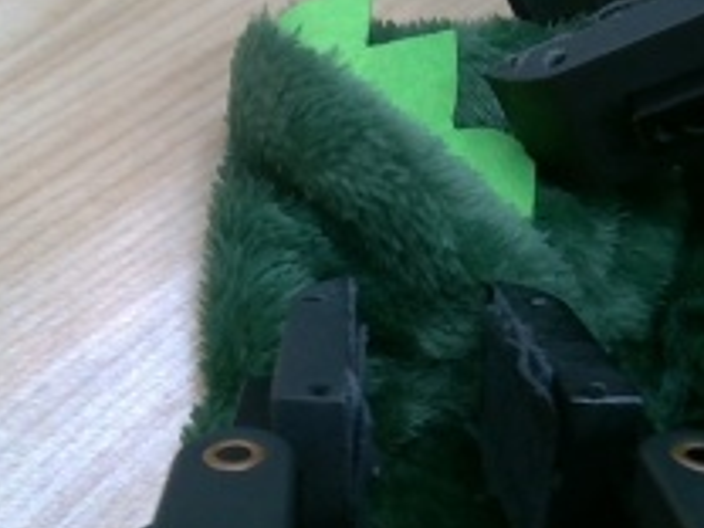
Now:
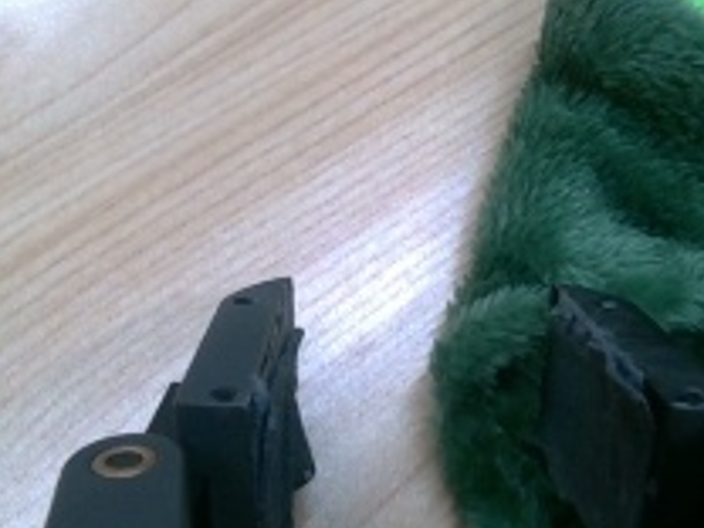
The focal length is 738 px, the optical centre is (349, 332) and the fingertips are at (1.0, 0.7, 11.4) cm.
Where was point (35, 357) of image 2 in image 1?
out of view
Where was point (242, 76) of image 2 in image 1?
[27, 113]
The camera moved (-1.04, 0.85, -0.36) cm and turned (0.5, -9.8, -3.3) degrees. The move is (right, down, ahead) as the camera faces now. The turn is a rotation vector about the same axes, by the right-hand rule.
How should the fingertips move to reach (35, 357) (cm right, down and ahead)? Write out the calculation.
Same point in image 1: out of view, so can't triangulate
Depth by eye ≈ 10.8 cm
Right of the camera = (x − centre x) × depth / focal length = (35 − 349) × 10.8 / 738 = -4.6 cm
Down from the camera = (y − centre y) × depth / focal length = (357 − 332) × 10.8 / 738 = 0.4 cm
From the fingertips = (right, down, depth) − fingertips = (-4.6, 0.4, 10.8) − (1.0, 0.7, 11.4) = (-5.6, -0.3, -0.6) cm
Between the fingers? no
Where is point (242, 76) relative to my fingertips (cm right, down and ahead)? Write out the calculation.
Same point in image 1: (27, 113)
Lens distortion: small
Corrected for the turn = (27, 113) rotated by (-0.5, 9.8, 3.3) degrees = (181, 118)
Disparity in x = 181 − 242 = -61 px
Pixels from centre = 181 − 349 = -168 px
Depth = (focal length × move right − pixels from centre × move ahead) / disparity = (738 × (-1.04) − (-168) × (-0.36)) / (-61) = (-767.52 − 60.48) / (-61) = -828 / (-61) = 13.6 cm
Right of the camera = (x − centre x) × depth / focal length = (242 − 349) × 13.6 / 738 = -2.0 cm
Down from the camera = (y − centre y) × depth / focal length = (76 − 332) × 13.6 / 738 = -4.7 cm
From the fingertips = (right, down, depth) − fingertips = (-2.0, -4.7, 13.6) − (1.0, 0.7, 11.4) = (-3.0, -5.4, 2.2) cm
Between the fingers? no
